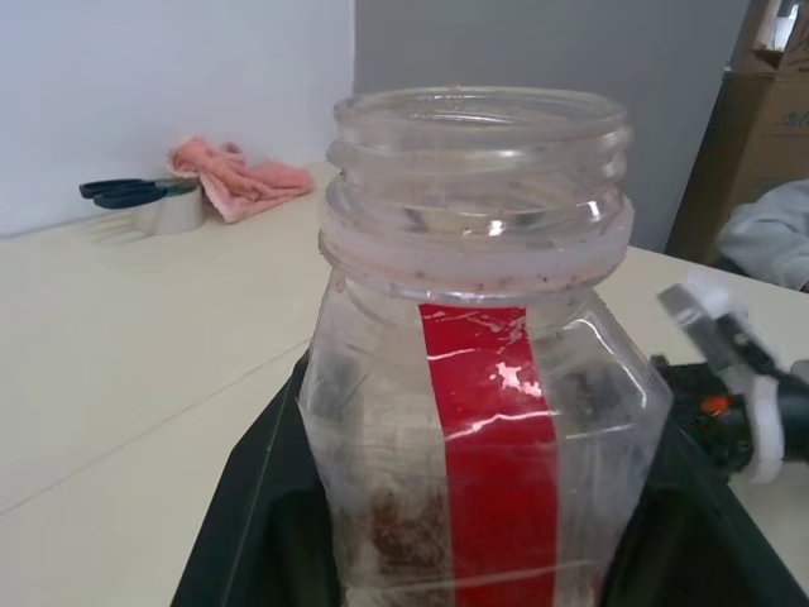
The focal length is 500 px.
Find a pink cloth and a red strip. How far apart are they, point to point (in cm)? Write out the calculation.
Pink cloth: pixel (243, 190), depth ≈ 61.0 cm
Red strip: pixel (493, 407), depth ≈ 5.8 cm
Gap across the image ≈ 25.9 cm
Depth gap = 61.0 - 5.8 = 55.2 cm
Straight-line distance = √(gap across the image² + depth gap²) = √(25.9² + 55.2²) = 61.0 cm
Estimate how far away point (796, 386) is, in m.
0.236
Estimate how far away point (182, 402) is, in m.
0.324
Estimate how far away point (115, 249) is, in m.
0.519
